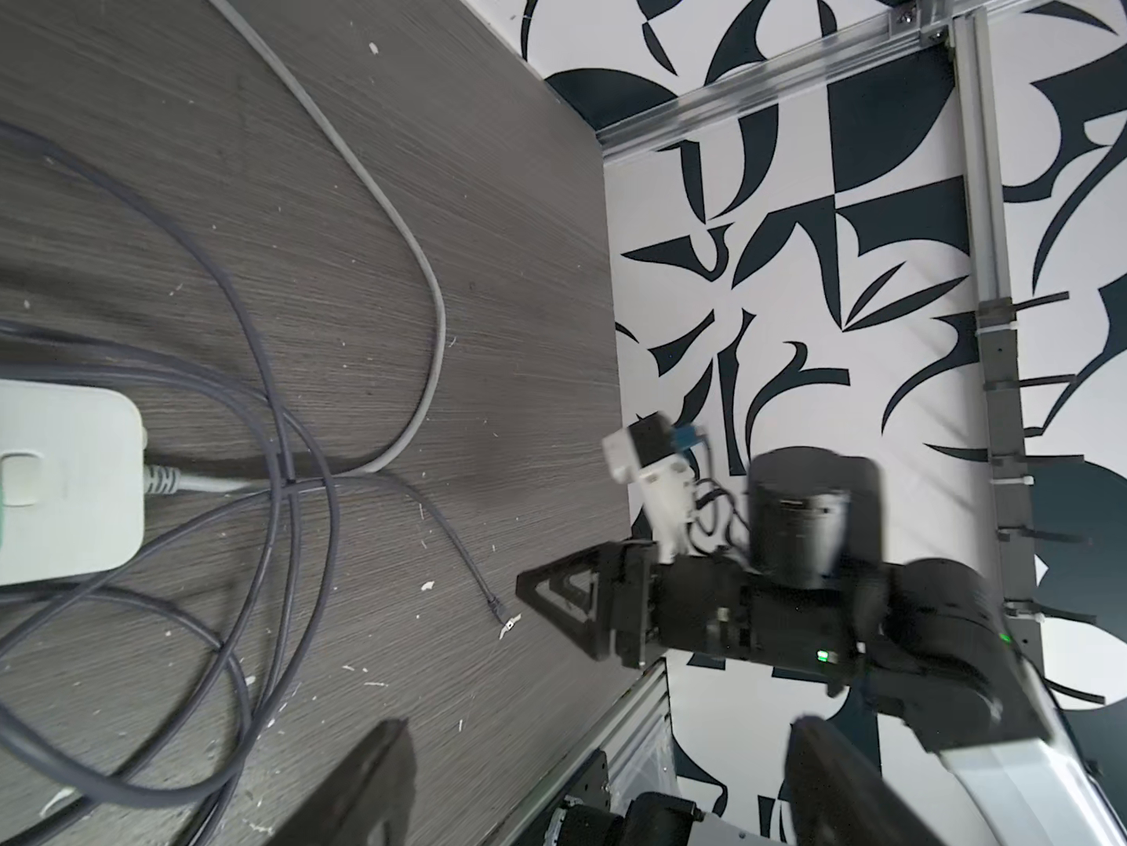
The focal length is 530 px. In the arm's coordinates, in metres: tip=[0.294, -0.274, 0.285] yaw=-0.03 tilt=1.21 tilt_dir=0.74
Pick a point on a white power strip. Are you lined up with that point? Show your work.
White power strip: pixel (51, 439)
Where the gripper would land, going straight down: (590, 751)
Gap right in the picture ≈ -0.015 m
Gap up in the picture ≈ 0.083 m
Picture right, in the arm's axes = (cos(yaw), sin(yaw)) = (cos(-0.03), sin(-0.03)) = (1.000, -0.030)
Picture up, in the arm's axes = (-sin(yaw), cos(yaw)) = (0.030, 1.000)
Move = gap right × picture right + gap up × picture up = -0.015 × (1.000, -0.030) + 0.083 × (0.030, 1.000) = (-0.013, 0.083) m
Target = tip + move = (0.294, -0.274) + (-0.013, 0.083) = (0.281, -0.191) m
Distance to move = √((-0.013)² + 0.083²) = 0.084 m
Lined up (within 0.02 m)? 0.084 ≥ 0.02, so no
